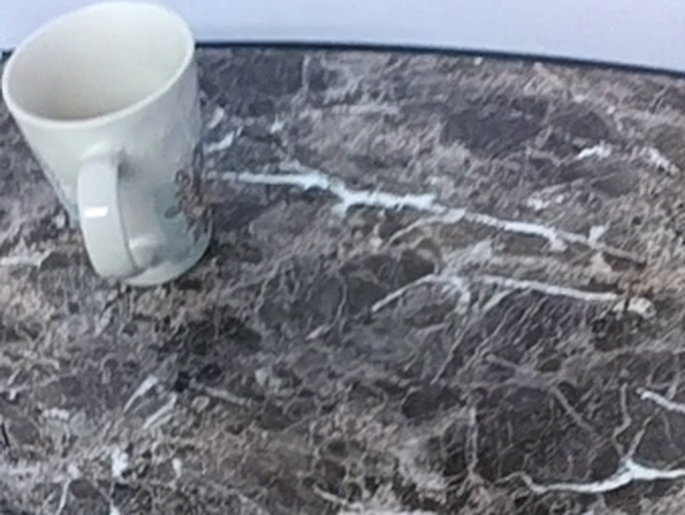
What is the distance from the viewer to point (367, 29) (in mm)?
537

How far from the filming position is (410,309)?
0.386 m

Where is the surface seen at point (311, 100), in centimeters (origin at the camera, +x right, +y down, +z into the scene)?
(-2.2, -11.1, 48.5)

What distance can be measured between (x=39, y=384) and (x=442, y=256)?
24.3 cm

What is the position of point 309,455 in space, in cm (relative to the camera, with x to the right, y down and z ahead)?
(-1.7, 9.8, 33.5)

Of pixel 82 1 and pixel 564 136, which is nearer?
pixel 564 136

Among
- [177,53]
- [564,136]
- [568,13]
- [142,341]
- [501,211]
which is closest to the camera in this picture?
[177,53]

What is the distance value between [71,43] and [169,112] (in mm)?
78

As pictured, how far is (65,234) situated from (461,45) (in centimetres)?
33.8

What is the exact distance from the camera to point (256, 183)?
1.440 feet

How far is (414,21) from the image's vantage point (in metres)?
0.527

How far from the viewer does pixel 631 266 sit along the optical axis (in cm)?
40.5

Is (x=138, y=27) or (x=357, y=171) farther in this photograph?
(x=357, y=171)

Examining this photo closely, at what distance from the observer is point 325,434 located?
342 millimetres

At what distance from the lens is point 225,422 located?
13.61 inches

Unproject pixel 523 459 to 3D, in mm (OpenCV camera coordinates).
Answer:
(92, 102, 334)

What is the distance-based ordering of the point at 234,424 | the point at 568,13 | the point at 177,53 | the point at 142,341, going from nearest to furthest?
the point at 177,53, the point at 234,424, the point at 142,341, the point at 568,13

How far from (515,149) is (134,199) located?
0.859 feet

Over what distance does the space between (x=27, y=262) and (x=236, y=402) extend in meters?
0.166

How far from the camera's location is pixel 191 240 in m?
0.380

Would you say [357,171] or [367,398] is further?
[357,171]

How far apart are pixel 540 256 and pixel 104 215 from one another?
0.256m

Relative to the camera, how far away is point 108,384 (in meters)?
0.356
